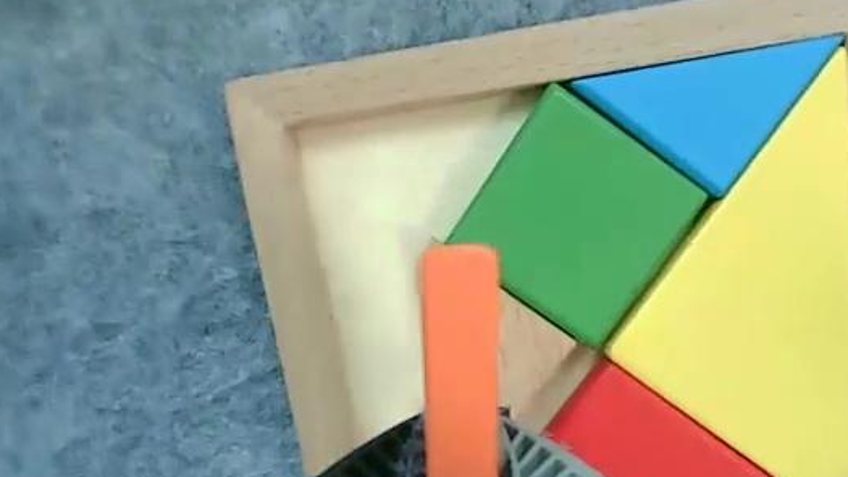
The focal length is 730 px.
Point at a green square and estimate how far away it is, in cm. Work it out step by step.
Location: (580, 207)
Opposite edges: (519, 298), (633, 139)
Size in the image = sqrt((633 - 519)^2 + (298 - 139)^2) = 196 px
Real size ≈ 3.5 cm
Depth = focal length * real size / size in the image = 730 * 3.5 / 196 = 13.0 cm
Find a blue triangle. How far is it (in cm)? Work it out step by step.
Location: (717, 102)
Opposite edges: (705, 58), (727, 186)
Size in the image = sqrt((727 - 705)^2 + (186 - 58)^2) = 130 px
Real size ≈ 2.3 cm
Depth = focal length * real size / size in the image = 730 * 2.3 / 130 = 12.9 cm
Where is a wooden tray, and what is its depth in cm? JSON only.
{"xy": [265, 256], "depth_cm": 14.0}
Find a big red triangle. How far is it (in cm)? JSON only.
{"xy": [693, 474], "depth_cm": 14.2}
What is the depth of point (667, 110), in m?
0.131
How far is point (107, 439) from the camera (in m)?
0.155
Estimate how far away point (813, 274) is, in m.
0.135
